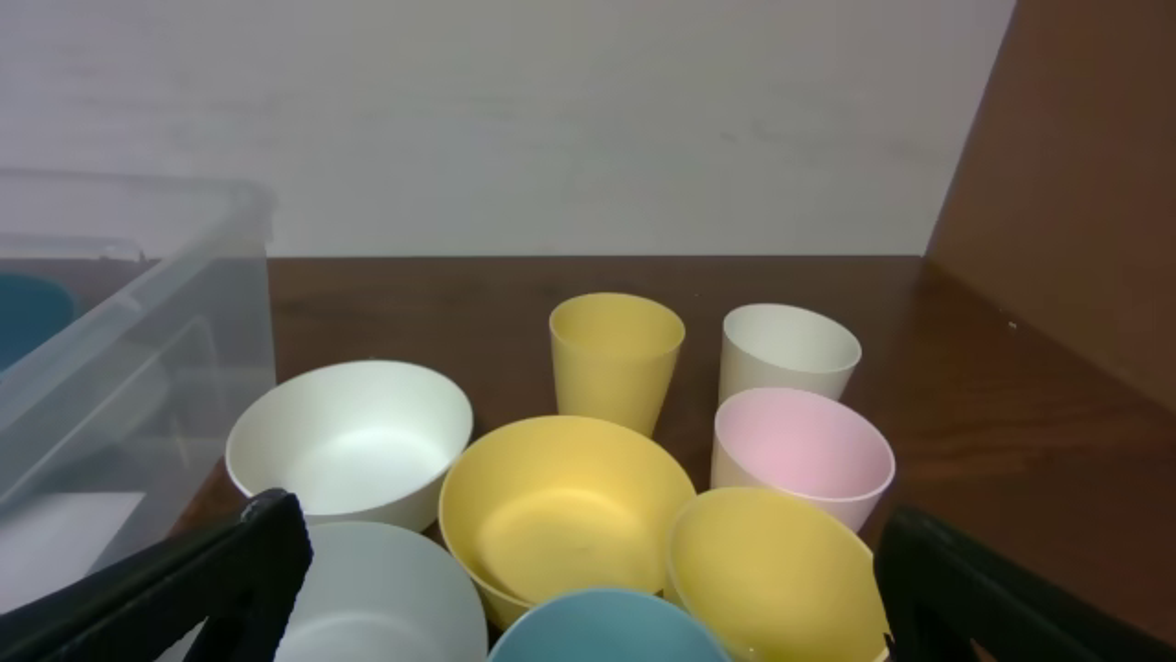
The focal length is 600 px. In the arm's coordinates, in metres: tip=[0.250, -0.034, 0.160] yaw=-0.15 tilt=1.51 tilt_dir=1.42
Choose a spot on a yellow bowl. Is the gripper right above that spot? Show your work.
Yellow bowl: at (559, 497)
Going straight down, the gripper lands: below the picture
Offset right in the picture ≈ -0.011 m
Offset up in the picture ≈ 0.181 m
Picture right, in the arm's axes = (cos(yaw), sin(yaw)) = (cos(-0.15), sin(-0.15)) = (0.989, -0.149)
Picture up, in the arm's axes = (-sin(yaw), cos(yaw)) = (0.149, 0.989)
Move = offset right × picture right + offset up × picture up = -0.011 × (0.989, -0.149) + 0.181 × (0.149, 0.989) = (0.016, 0.181) m
Target = tip + move = (0.250, -0.034) + (0.016, 0.181) = (0.266, 0.147) m
Distance to move = √(0.016² + 0.181²) = 0.182 m
Lined up (within 0.02 m)? 0.182 ≥ 0.02, so no
